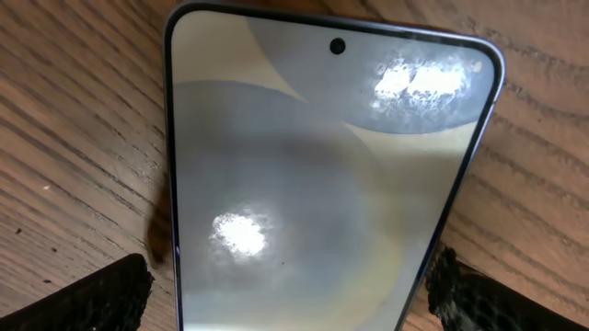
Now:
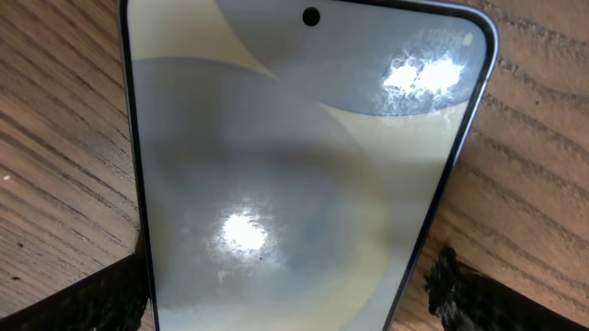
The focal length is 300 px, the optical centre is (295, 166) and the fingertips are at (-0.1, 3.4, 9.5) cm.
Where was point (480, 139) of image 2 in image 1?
[487, 153]
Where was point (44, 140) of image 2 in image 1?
[83, 153]
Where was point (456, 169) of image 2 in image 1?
[466, 178]
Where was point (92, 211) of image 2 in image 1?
[124, 218]
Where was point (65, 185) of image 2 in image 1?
[100, 194]
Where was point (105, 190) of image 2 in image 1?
[136, 199]
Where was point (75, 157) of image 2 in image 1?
[110, 169]
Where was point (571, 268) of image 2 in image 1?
[570, 273]
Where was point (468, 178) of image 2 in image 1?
[476, 189]
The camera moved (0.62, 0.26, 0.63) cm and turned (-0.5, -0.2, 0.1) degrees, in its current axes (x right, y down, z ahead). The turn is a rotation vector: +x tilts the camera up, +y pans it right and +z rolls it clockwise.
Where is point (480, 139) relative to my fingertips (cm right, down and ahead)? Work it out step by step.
In image 1: (487, 153)
Lens distortion: small
Corrected for the turn = (487, 153) rotated by (0.5, 0.2, -0.1) degrees = (489, 150)
Parallax in y = 150 − 139 = 11 px
Pixels from centre = 150 − 166 = -16 px
Depth = (focal length × move down − pixels from centre × move ahead) / parallax = (300 × 0.26 − (-16) × 0.63) / 11 = (78 − (-10.08)) / 11 = 88.08 / 11 = 8.0 cm
Right of the camera = (x − centre x) × depth / focal length = (480 − 295) × 8.0 / 300 = 4.9 cm
Down from the camera = (y − centre y) × depth / focal length = (139 − 166) × 8.0 / 300 = -0.7 cm
Offset = (right, down, depth) − fingertips = (4.9, -0.7, 8.0) − (-0.1, 3.4, 9.5) = (5.0, -4.1, -1.5) cm
Is that point where the fingertips would close? no
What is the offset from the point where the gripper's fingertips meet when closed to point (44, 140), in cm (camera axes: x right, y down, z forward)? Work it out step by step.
In image 1: (83, 153)
Lens distortion: small
Corrected for the turn = (83, 153) rotated by (0.5, 0.2, -0.1) degrees = (84, 151)
Parallax in x = 84 − 44 = 40 px
Pixels from centre = 84 − 295 = -211 px
Depth = (focal length × move right − pixels from centre × move ahead) / parallax = (300 × 0.62 − (-211) × 0.63) / 40 = (186 − (-132.93)) / 40 = 318.93 / 40 = 8.0 cm
Right of the camera = (x − centre x) × depth / focal length = (44 − 295) × 8.0 / 300 = -6.7 cm
Down from the camera = (y − centre y) × depth / focal length = (140 − 166) × 8.0 / 300 = -0.7 cm
Offset = (right, down, depth) − fingertips = (-6.7, -0.7, 8.0) − (-0.1, 3.4, 9.5) = (-6.6, -4.1, -1.5) cm
Is that point where the fingertips would close? no
